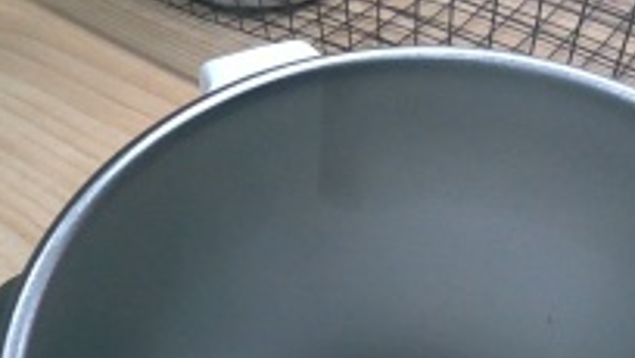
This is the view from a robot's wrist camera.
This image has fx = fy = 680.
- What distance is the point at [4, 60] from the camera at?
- Approx. 287 mm.
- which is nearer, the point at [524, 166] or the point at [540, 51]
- The point at [524, 166].
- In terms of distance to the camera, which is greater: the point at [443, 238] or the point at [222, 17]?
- The point at [222, 17].
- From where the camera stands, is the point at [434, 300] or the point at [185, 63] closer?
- The point at [434, 300].
